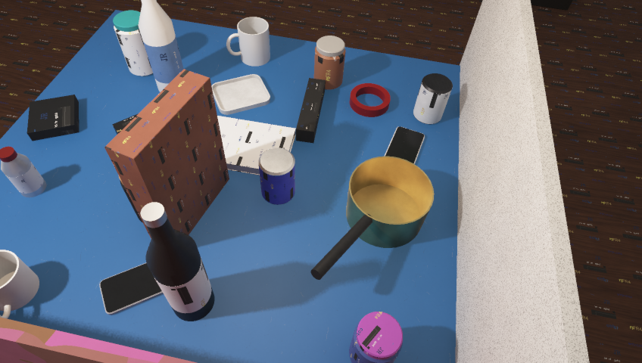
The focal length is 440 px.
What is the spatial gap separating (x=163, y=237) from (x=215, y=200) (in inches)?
13.88

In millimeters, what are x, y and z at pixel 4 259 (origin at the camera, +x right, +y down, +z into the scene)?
(-573, 140, 803)

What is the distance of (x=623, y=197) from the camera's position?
6.452ft

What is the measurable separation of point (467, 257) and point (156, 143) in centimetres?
58.3

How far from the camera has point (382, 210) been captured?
3.158 ft

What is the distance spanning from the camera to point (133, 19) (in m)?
1.098

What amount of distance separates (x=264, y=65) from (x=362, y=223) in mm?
632

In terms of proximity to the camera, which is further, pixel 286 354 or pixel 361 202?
pixel 361 202

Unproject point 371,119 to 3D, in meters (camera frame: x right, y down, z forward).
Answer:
(0.129, -0.158, 1.137)

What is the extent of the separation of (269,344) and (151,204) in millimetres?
347

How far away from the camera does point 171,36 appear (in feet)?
3.429

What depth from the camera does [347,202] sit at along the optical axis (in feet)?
2.995

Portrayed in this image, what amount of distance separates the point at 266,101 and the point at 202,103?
1.245 ft

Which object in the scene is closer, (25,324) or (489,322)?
(25,324)

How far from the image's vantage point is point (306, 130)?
1.048 meters

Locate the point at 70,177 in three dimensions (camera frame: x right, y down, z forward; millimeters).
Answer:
(-556, -9, 984)

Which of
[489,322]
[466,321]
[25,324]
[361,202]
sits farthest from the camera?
[361,202]

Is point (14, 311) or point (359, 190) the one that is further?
point (359, 190)

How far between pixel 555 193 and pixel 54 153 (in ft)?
3.354

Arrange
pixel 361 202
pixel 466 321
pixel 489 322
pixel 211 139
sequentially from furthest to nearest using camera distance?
1. pixel 361 202
2. pixel 211 139
3. pixel 466 321
4. pixel 489 322

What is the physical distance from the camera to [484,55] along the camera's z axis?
99.9cm

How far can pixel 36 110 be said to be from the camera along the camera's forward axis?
1064mm

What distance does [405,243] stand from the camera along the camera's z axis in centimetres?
91.2
